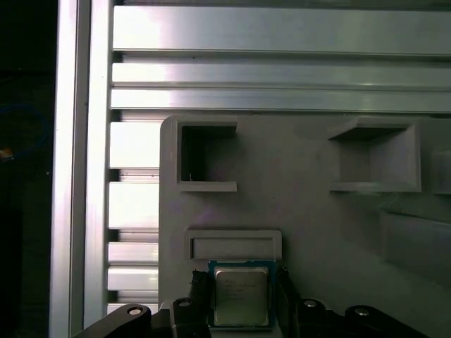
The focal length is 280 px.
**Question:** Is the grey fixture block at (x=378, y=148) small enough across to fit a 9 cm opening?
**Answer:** yes

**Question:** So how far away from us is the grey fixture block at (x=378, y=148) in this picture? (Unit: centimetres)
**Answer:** approximately 16.9 cm

